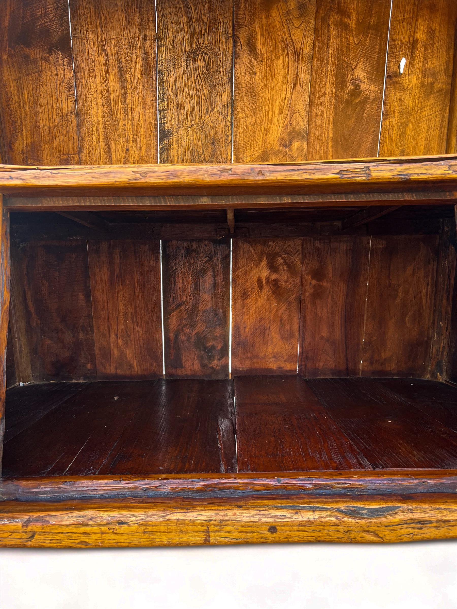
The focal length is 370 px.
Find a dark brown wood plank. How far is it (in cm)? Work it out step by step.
Location: (333, 305)
Edges: (328, 376), (338, 238)
Size in the image = √((338 - 328)² + (376 - 238)²) = 138 px
Real size ≈ 35.9 cm
Distance from the camera = focal length · real size / size in the image = 370 · 35.9 / 138 = 96.3 cm
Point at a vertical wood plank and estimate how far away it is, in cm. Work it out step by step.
Location: (400, 306)
Edges: (392, 375), (407, 237)
Size in the image = √((407 - 392)² + (375 - 237)²) = 139 px
Real size ≈ 36.1 cm
Distance from the camera = focal length · real size / size in the image = 370 · 36.1 / 139 = 96.1 cm
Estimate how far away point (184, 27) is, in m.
0.733
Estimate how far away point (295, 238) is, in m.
0.923
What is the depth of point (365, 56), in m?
0.743
